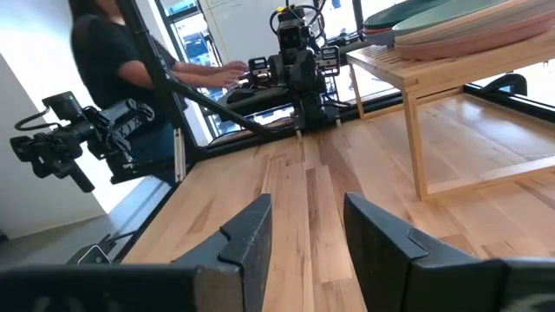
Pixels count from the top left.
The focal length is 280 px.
Q: What move in the plane normal to the approach direction makes the tool tip face the peach-pink plate at (x=501, y=35) head-on, in cm? Number only. Positive means right and down.
A: (21.6, -7.1)
Q: Determine if the end effector, advanced 38 centimetres along its pointing direction, would still be short of the peach-pink plate at (x=501, y=35).
A: nope
